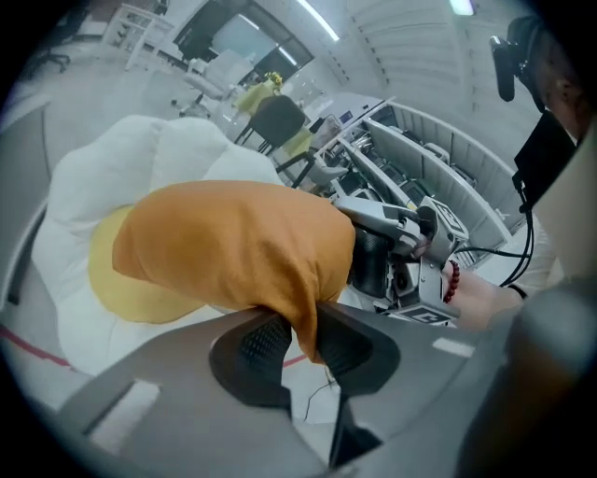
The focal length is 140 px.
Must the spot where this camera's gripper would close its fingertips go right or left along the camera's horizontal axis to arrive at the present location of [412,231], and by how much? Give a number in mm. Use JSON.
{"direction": "right", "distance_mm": 115}

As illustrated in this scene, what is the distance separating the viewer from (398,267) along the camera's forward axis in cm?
13.9

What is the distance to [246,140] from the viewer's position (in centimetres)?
173.4

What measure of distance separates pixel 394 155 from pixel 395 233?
6.165 feet

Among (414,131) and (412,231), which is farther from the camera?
(414,131)

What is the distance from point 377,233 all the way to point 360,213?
0.107 feet

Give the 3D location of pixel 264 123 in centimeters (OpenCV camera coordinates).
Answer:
(-31.3, -97.4, 101.9)

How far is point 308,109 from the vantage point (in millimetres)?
3176

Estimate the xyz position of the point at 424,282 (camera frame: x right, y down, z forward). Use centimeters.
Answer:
(12.3, 4.7, 10.8)

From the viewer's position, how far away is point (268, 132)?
1.093 m

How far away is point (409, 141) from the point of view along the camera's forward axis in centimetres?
92.6

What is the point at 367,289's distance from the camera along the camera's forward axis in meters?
0.152

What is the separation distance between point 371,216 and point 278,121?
1344mm

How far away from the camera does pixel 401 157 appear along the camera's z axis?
1.245 m

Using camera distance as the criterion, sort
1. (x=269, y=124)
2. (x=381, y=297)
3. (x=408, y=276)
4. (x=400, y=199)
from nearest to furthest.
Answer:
(x=408, y=276) → (x=381, y=297) → (x=400, y=199) → (x=269, y=124)

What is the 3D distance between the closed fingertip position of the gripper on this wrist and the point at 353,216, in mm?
96

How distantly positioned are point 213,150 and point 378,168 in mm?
1223

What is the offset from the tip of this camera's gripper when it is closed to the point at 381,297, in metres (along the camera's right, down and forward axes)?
(0.086, 0.019, 0.033)

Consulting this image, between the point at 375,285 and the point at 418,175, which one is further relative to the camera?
the point at 418,175

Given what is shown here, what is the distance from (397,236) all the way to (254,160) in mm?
492

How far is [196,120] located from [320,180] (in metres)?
0.875

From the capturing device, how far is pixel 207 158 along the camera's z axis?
1.269 feet

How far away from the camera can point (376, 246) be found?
0.494ft

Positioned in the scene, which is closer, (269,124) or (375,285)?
(375,285)

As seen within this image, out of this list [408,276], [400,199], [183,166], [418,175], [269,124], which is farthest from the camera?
[418,175]

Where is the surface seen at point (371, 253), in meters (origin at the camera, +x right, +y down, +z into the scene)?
(0.082, 0.021, 0.152)
